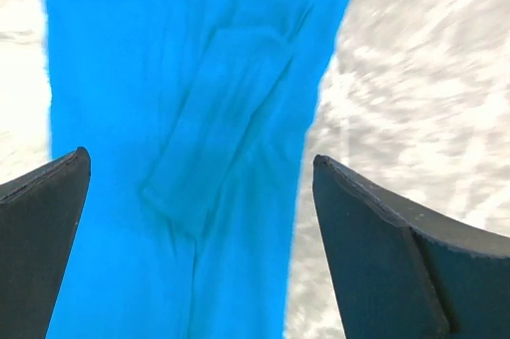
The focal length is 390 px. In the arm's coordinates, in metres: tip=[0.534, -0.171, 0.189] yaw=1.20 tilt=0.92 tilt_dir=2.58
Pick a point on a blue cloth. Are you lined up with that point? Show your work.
Blue cloth: at (191, 38)
Going straight down, the gripper lands at: (156, 140)
Error right in the image ≈ 0.027 m
Error up in the image ≈ 0.083 m
Image right, in the arm's axes = (cos(yaw), sin(yaw)) = (cos(1.20), sin(1.20)) = (0.362, 0.932)
Image up, in the arm's axes = (-sin(yaw), cos(yaw)) = (-0.932, 0.362)
Move = error right · image right + error up · image up = 0.027 · (0.362, 0.932) + 0.083 · (-0.932, 0.362) = (-0.068, 0.055) m
New position = tip + move = (0.534, -0.171) + (-0.068, 0.055) = (0.466, -0.116) m
Length of the move = √((-0.068)² + 0.055²) = 0.087 m
Lined up (within 0.02 m)? 0.087 ≥ 0.02, so no
